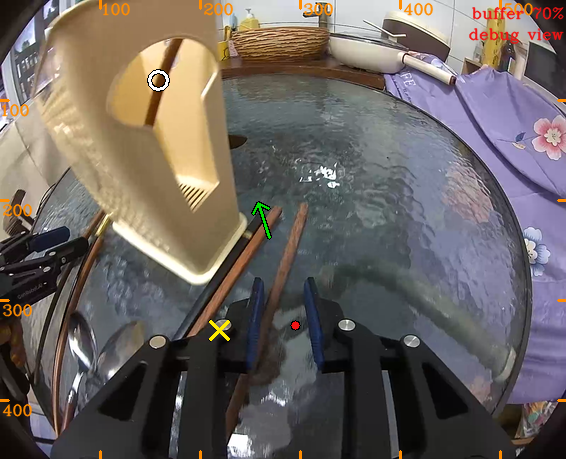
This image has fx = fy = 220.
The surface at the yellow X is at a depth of seven centimetres.
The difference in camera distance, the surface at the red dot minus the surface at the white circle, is five centimetres.
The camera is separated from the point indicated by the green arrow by eighteen centimetres.
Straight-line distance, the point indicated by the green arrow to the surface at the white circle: twelve centimetres.
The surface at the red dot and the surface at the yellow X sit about six centimetres from each other.
